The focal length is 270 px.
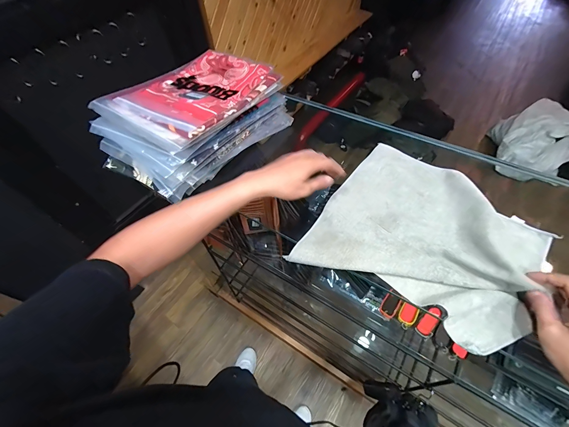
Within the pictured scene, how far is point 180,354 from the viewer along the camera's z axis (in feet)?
4.70

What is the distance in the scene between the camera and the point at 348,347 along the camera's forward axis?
131.3 centimetres

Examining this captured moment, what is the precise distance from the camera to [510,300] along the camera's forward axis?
1.289ft

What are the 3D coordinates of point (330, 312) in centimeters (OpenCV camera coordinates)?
(23.8, 51.1, 137.7)

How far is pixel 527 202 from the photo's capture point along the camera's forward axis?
6.604ft

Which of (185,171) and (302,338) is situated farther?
(302,338)

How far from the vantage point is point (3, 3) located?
29.60 inches

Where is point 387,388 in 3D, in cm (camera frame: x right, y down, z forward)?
(33.7, 57.6, 88.3)

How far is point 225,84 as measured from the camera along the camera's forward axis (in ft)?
2.01

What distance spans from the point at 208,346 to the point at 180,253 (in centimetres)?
125.5

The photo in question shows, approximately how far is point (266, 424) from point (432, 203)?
0.45m

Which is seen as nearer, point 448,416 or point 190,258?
point 448,416

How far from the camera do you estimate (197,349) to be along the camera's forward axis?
4.764 ft

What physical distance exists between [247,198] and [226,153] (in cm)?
20.3

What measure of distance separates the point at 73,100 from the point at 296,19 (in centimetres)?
155.2

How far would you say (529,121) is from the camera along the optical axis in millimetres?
1884

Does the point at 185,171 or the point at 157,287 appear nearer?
the point at 185,171

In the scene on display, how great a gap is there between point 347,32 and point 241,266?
2176 mm

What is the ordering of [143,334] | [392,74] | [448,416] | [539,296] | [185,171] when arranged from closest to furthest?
[539,296], [185,171], [448,416], [143,334], [392,74]

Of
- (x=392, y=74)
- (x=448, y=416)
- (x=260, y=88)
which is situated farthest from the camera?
(x=392, y=74)

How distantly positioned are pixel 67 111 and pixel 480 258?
1.45 m

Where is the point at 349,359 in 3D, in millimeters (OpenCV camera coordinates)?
(315, 710, 1305)

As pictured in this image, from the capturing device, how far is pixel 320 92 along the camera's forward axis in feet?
7.83
